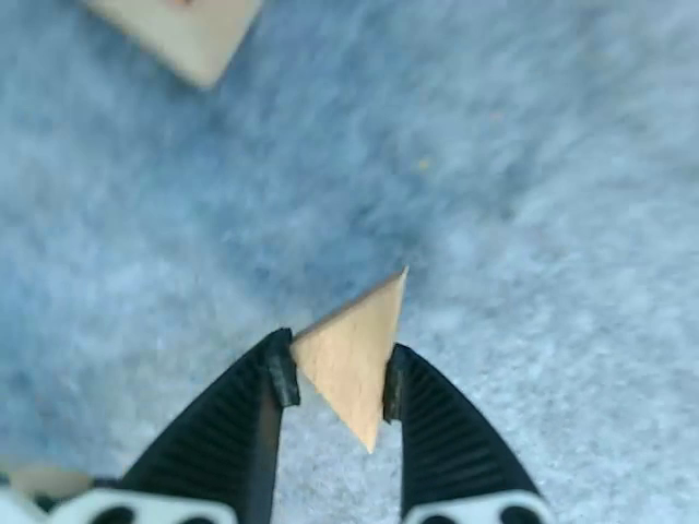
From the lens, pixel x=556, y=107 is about 10.5 cm away.
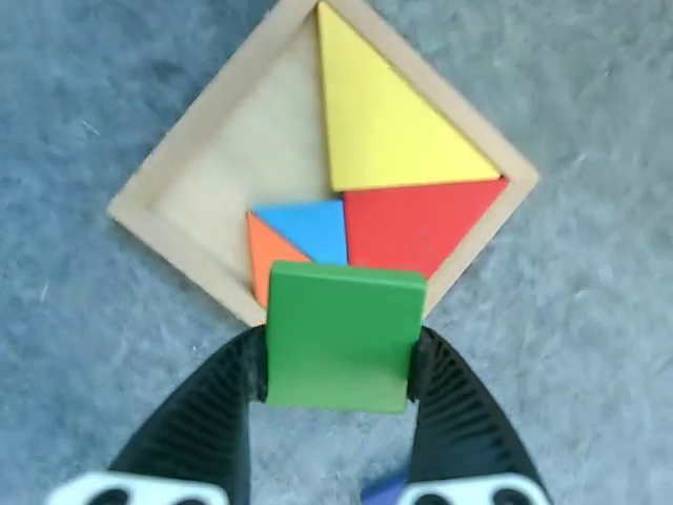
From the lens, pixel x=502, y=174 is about 19.0 cm away.
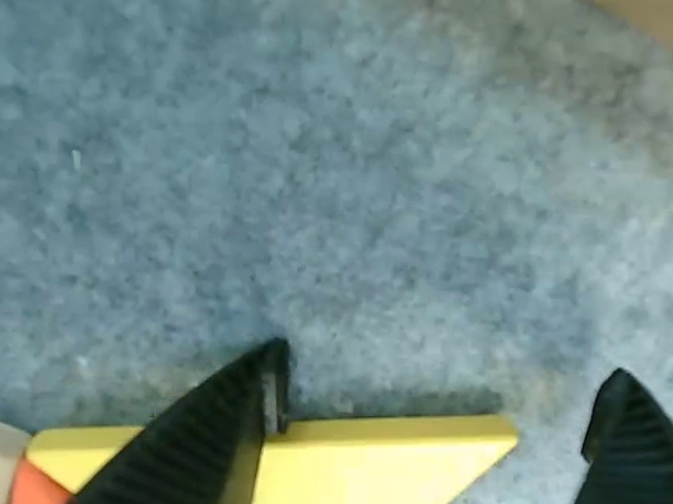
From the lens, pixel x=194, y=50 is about 10.1 cm away.
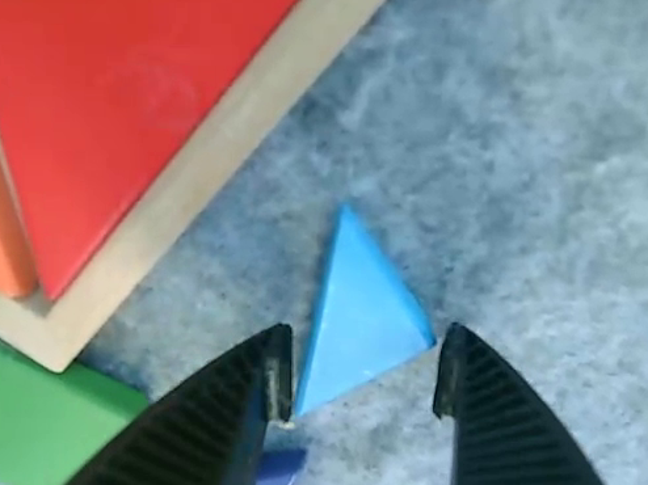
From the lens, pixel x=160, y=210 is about 10.6 cm away.
